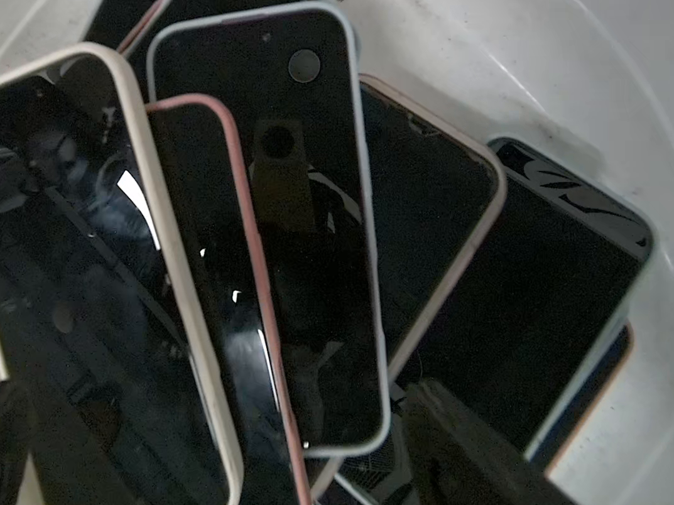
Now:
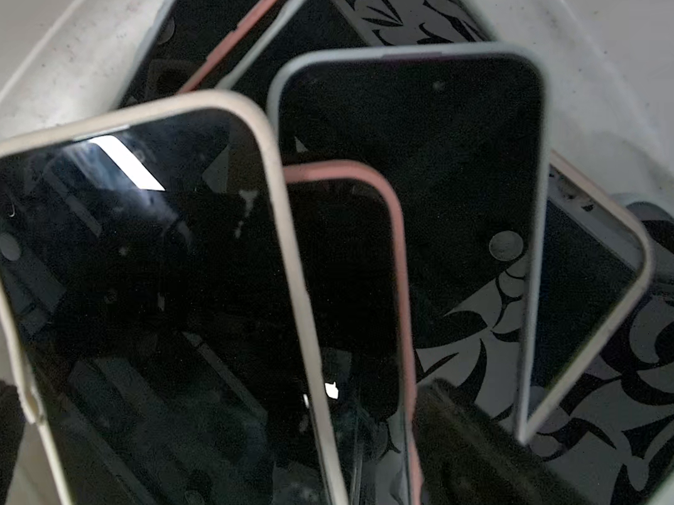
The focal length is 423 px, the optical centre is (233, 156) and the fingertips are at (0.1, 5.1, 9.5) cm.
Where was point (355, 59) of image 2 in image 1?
[204, 25]
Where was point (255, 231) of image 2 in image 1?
[117, 138]
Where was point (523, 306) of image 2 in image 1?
[360, 201]
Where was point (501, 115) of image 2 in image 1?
[317, 55]
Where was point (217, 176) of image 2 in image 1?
[88, 100]
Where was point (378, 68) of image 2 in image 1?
[221, 29]
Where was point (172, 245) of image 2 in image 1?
[63, 154]
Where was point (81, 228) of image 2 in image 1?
[3, 147]
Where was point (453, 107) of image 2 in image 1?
[280, 52]
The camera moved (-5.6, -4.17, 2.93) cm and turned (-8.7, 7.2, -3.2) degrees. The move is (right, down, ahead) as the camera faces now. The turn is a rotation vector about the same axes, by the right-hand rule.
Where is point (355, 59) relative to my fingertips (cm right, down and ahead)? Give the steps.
In image 1: (204, 25)
Lens distortion: small
With the camera's turn undone = (204, 25) rotated by (8.7, -7.2, 3.2) degrees = (156, -55)
Parallax in x = 156 - 355 = -199 px
Pixels from centre = 156 - 233 = -77 px
Depth = (focal length * move right - pixels from centre * move ahead) / parallax = (423 * (-5.6) - (-77) * 2.93) / (-199) = (-2368.8 - (-225.61)) / (-199) = -2143.19 / (-199) = 10.8 cm
Right of the camera ~ 3.1 cm
Down from the camera ~ -2.3 cm
Offset = (right, down, depth) - fingertips = (3.1, -2.3, 10.8) - (0.1, 5.1, 9.5) = (3.0, -7.4, 1.3) cm
Would the fingertips close on that exact spot? no
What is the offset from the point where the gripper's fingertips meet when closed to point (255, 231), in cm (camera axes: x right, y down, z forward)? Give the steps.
In image 1: (117, 138)
Lens distortion: small
With the camera's turn undone = (117, 138) rotated by (8.7, -7.2, 3.2) degrees = (58, 62)
Parallax in x = 58 - 255 = -197 px
Pixels from centre = 58 - 233 = -175 px
Depth = (focal length * move right - pixels from centre * move ahead) / parallax = (423 * (-5.6) - (-175) * 2.93) / (-197) = (-2368.8 - (-512.75)) / (-197) = -1856.05 / (-197) = 9.4 cm
Right of the camera = (x - centre x) * depth / focal length = (255 - 233) * 9.4 / 423 = 0.5 cm
Down from the camera = (y - centre y) * depth / focal length = (231 - 156) * 9.4 / 423 = 1.7 cm
Offset = (right, down, depth) - fingertips = (0.5, 1.7, 9.4) - (0.1, 5.1, 9.5) = (0.4, -3.4, -0.1) cm
Would the fingertips close on that exact spot? no
